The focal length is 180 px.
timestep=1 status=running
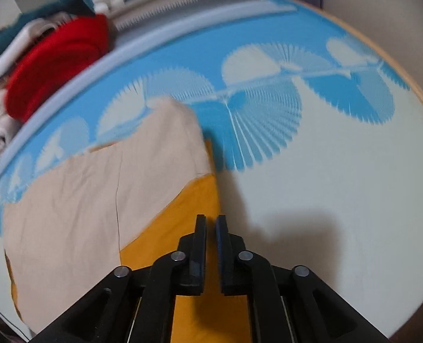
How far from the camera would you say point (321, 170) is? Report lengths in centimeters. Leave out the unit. 21.7
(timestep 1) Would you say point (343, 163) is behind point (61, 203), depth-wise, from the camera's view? No
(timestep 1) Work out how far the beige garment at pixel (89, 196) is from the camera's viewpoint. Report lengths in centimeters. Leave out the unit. 25.0
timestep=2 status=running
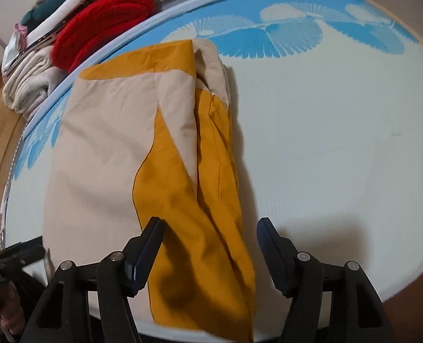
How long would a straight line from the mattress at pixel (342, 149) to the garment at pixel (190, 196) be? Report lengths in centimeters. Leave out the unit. 17.7
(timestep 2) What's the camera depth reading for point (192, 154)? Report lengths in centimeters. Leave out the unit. 15.1
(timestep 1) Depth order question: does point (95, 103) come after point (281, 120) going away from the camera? Yes
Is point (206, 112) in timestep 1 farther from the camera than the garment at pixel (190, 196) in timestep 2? Yes
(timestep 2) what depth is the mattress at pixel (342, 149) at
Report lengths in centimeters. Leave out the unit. 17.3
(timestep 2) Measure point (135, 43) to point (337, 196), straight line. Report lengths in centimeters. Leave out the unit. 69.5
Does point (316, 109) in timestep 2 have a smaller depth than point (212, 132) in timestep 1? Yes
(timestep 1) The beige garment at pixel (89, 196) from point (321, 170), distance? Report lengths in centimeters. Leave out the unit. 35.1
